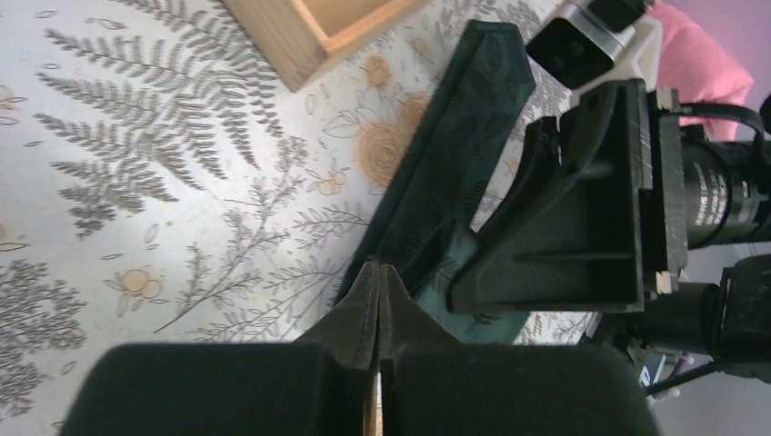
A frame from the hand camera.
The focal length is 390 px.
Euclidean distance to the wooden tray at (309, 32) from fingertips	116 mm.
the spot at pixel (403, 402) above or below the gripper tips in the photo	Below.
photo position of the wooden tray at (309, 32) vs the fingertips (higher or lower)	Higher.
